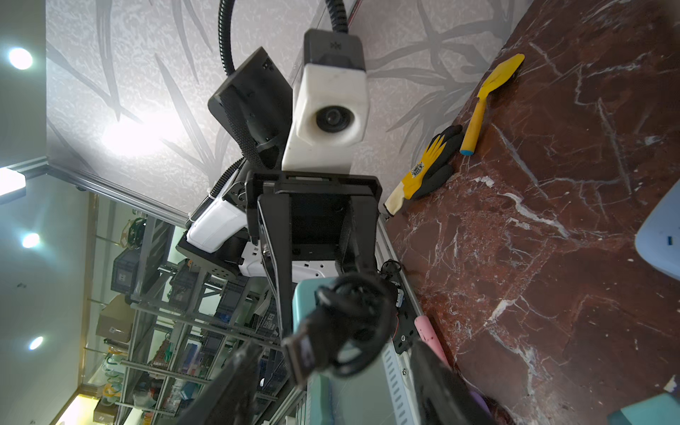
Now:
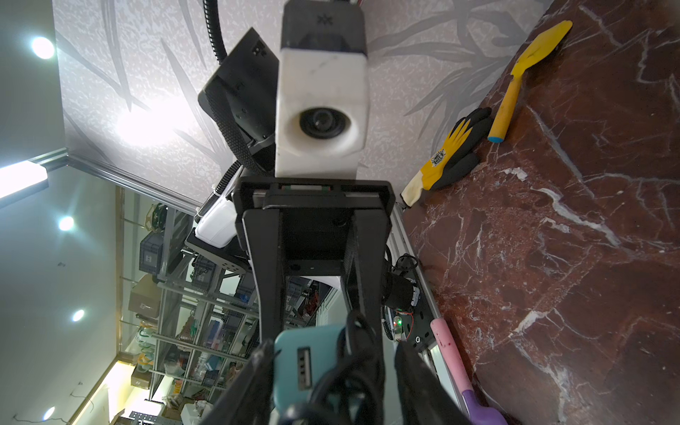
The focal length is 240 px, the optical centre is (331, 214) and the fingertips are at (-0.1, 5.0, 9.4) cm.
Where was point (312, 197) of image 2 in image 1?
[315, 185]
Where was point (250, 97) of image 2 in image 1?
[257, 104]
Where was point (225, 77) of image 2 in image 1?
[238, 86]
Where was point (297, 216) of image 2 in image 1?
[303, 201]
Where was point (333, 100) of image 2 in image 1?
[344, 101]
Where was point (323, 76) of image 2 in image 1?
[336, 84]
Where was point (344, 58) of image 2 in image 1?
[350, 72]
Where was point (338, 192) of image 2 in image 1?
[336, 182]
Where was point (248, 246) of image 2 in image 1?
[263, 222]
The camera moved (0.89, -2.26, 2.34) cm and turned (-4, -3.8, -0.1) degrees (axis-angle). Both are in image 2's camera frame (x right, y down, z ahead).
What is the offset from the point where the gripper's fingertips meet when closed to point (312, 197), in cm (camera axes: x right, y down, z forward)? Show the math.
Match in image 1: (315, 185)
Lens distortion: small
Corrected for the turn = (315, 185) rotated by (4, 3.8, 0.1) degrees = (331, 168)
Parallax in y = 168 - 197 = -29 px
Pixels from centre = 168 - 214 = -46 px
Depth = (focal length * move down - pixels from centre * move ahead) / parallax = (240 * (-2.26) - (-46) * 2.34) / (-29) = (-542.4 - (-107.64)) / (-29) = -434.76 / (-29) = 15.0 cm
Right of the camera = (x - centre x) * depth / focal length = (312 - 331) * 15.0 / 240 = -1.2 cm
Down from the camera = (y - centre y) * depth / focal length = (197 - 214) * 15.0 / 240 = -1.1 cm
From the fingertips = (right, down, depth) - fingertips = (-1.2, -1.1, 15.0) - (-0.1, 5.0, 9.4) = (-1.1, -6.1, 5.6) cm
Is that point where the fingertips would close? no
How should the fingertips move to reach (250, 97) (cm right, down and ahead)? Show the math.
Match in image 1: (257, 104)
Lens distortion: small
Corrected for the turn = (257, 104) rotated by (4, 3.8, 0.1) degrees = (272, 85)
Parallax in x = 272 - 250 = 22 px
Pixels from centre = 272 - 331 = -59 px
Depth = (focal length * move right - pixels from centre * move ahead) / parallax = (240 * 0.89 - (-59) * 2.34) / 22 = (213.6 - (-138.06)) / 22 = 351.66 / 22 = 16.0 cm
Right of the camera: about -5.4 cm
Down from the camera: about -7.3 cm
From the fingertips = (right, down, depth) - fingertips = (-5.4, -7.3, 16.0) - (-0.1, 5.0, 9.4) = (-5.3, -12.3, 6.6) cm
Is that point where the fingertips would close? no
